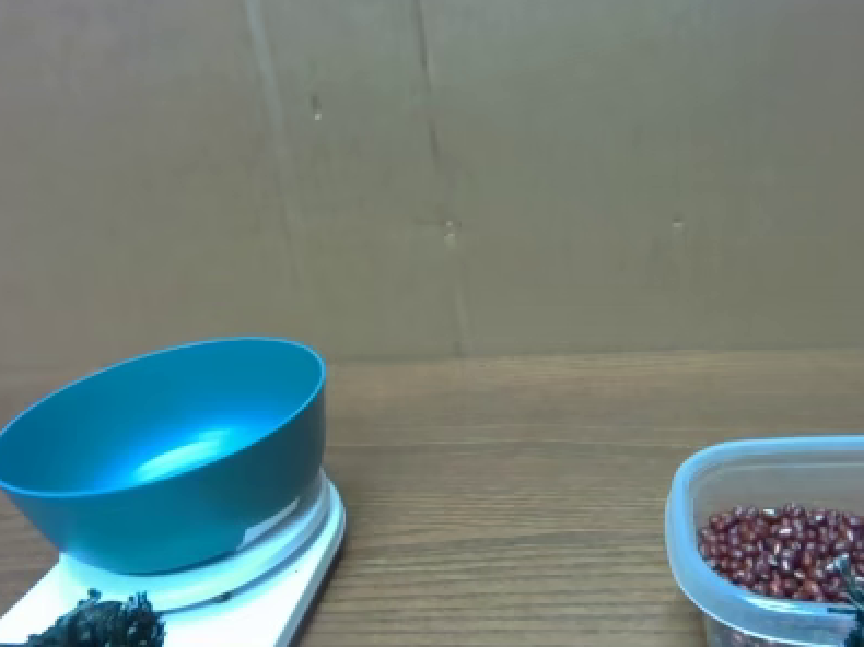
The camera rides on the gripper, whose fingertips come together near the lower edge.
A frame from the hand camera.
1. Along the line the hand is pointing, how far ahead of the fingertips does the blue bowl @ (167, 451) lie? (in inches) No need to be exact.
about 12 inches
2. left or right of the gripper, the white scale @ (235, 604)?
left
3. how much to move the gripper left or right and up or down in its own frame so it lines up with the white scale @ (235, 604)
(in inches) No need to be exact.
5 inches to the left; 7 inches down
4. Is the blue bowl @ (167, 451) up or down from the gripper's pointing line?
down
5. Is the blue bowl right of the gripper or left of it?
left
